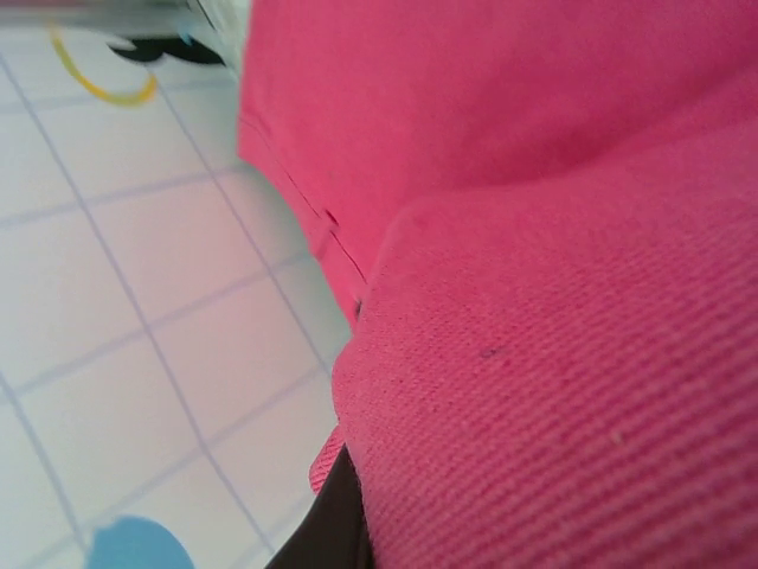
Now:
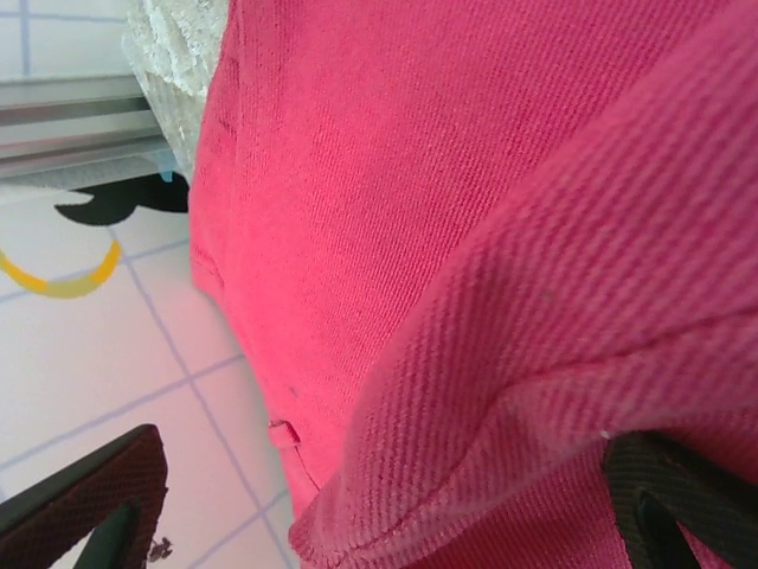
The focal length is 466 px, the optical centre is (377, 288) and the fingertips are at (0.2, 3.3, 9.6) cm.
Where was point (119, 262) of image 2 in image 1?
[155, 88]
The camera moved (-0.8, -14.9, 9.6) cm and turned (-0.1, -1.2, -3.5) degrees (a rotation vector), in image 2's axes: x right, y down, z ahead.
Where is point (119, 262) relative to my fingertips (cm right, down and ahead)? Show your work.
Match in image 1: (155, 88)
Lens distortion: small
Without the rotation = (155, 88) rotated by (0.1, 1.2, 3.5) degrees = (179, 76)
Shift in y = 76 − 262 = -186 px
Pixels from centre = 76 − 288 = -212 px
Depth = (focal length × move down − pixels from centre × move ahead) ÷ shift = (466 × (-14.9) − (-212) × 9.6) ÷ (-186) = (-6943.4 − (-2035.2)) ÷ (-186) = -4908.2 ÷ (-186) = 26.4 cm
Right of the camera ≈ -14.9 cm
Down from the camera ≈ -1.5 cm
Offset = (right, down, depth) − fingertips = (-14.9, -1.5, 26.4) − (0.2, 3.3, 9.6) = (-15.1, -4.8, 16.8) cm
Between the fingers? no
